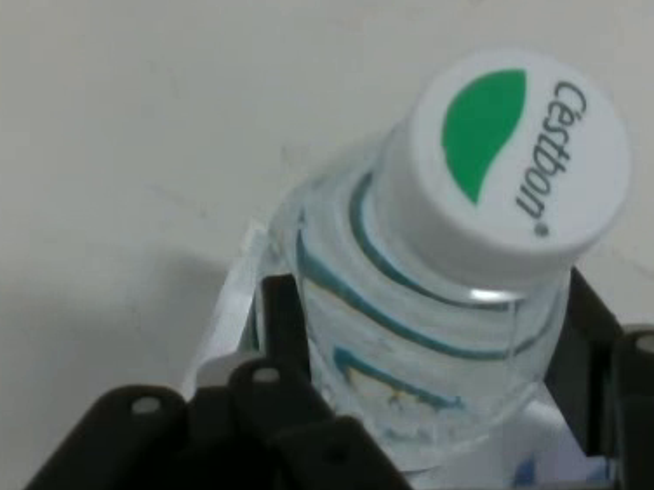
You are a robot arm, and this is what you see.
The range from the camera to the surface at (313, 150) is 50.5 cm.
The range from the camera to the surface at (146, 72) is 51.2 cm.
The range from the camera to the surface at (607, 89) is 53.5 cm.
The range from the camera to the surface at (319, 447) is 11.9 cm.
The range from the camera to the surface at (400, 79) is 52.5 cm.
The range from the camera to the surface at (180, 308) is 46.9 cm.
